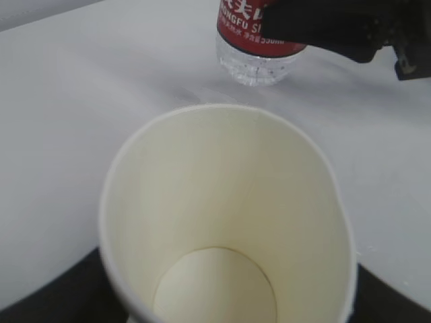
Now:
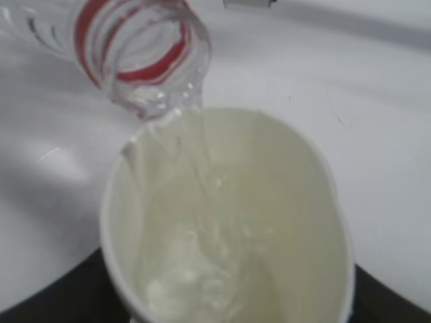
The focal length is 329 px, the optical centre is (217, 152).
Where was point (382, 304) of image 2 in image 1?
on the gripper
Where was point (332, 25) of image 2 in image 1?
out of view
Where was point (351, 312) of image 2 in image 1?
on the gripper
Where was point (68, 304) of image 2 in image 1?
on the gripper
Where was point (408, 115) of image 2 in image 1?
out of view
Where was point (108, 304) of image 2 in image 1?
on the gripper
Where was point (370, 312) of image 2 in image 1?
on the gripper
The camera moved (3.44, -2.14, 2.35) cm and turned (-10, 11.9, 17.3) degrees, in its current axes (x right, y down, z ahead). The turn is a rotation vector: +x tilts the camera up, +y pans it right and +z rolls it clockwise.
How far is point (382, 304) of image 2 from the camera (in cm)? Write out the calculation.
Same point in image 1: it moves with the camera, so can't triangulate
Depth ~ 7.3 cm
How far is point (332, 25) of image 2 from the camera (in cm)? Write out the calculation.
Same point in image 1: out of view, so can't triangulate
Depth ~ 34.8 cm
